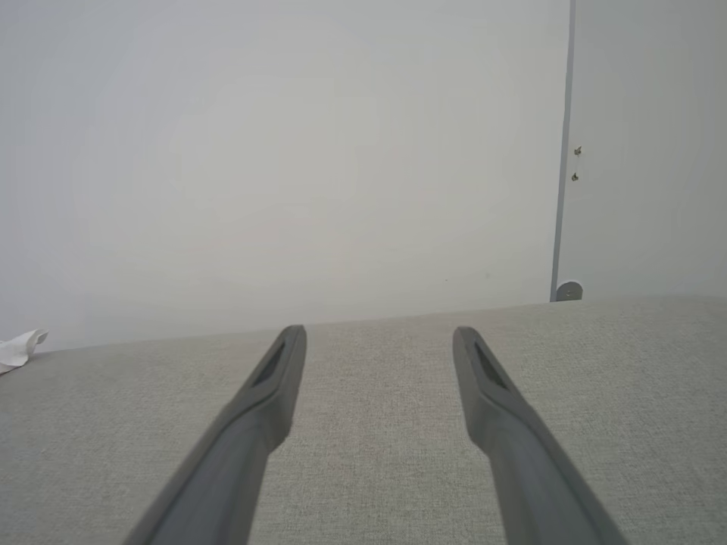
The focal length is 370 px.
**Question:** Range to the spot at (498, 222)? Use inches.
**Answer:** 21.4in

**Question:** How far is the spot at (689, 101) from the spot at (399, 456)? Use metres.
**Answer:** 0.621m

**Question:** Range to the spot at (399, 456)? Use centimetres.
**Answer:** 24.2cm

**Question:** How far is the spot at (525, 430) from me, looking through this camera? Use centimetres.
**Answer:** 7.2cm

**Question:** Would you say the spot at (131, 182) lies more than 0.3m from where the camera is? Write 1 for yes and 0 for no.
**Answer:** 1

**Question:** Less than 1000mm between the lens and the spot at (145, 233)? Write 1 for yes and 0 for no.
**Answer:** 1

